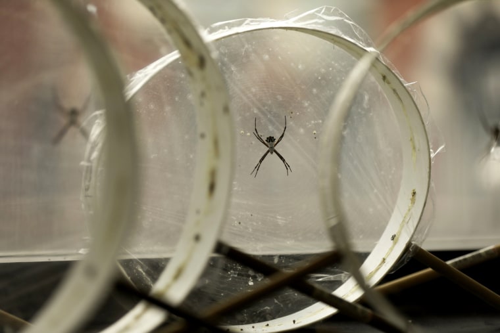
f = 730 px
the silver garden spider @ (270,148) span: 4.4 centimetres
